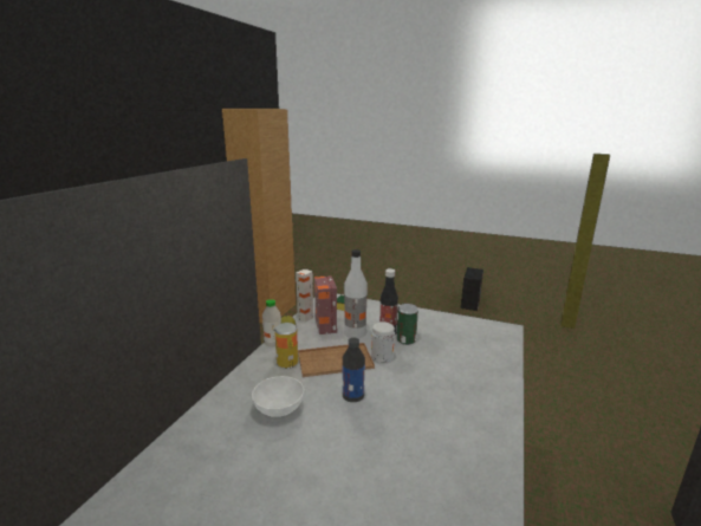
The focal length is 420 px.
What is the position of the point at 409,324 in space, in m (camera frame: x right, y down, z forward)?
(0.190, 0.203, 1.346)

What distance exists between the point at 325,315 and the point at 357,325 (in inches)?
4.51

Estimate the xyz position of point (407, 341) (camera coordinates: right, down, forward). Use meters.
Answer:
(0.186, 0.260, 1.367)

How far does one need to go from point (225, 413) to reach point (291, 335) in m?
0.270

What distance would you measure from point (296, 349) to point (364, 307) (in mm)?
276

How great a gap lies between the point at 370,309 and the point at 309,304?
25.5 centimetres

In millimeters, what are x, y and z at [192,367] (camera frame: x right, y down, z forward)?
(-595, 395, 1571)

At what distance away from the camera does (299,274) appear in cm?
146.5

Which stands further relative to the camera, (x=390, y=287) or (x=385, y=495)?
(x=390, y=287)

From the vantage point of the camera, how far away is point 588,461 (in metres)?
1.916

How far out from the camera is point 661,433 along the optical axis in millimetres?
2084

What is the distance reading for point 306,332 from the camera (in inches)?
57.05

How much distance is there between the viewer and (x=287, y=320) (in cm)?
142.3

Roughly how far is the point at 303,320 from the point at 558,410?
158.4 cm

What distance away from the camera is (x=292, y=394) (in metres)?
1.116

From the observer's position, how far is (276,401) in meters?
1.105

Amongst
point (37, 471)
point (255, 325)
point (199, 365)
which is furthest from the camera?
point (255, 325)

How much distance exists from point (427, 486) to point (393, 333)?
470mm

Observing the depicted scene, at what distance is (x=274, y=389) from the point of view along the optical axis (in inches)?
44.33

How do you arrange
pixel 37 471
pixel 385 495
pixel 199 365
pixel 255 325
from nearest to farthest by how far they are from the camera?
pixel 385 495 → pixel 37 471 → pixel 199 365 → pixel 255 325

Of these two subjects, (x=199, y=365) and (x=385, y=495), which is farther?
(x=199, y=365)

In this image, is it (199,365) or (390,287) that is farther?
(199,365)

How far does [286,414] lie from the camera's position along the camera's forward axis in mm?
1035
